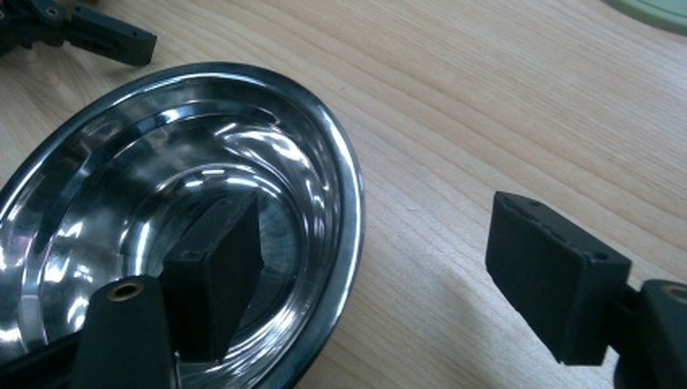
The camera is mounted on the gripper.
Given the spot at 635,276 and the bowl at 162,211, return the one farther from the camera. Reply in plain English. the bowl at 162,211
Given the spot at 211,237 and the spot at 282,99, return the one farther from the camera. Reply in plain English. the spot at 282,99
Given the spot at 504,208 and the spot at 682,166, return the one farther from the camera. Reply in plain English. the spot at 682,166
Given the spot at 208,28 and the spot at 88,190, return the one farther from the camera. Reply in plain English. the spot at 208,28
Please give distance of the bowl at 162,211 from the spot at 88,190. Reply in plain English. Close to 0.030 m.
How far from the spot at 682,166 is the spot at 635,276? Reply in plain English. roughly 0.053 m
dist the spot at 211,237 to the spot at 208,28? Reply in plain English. ~0.203 m
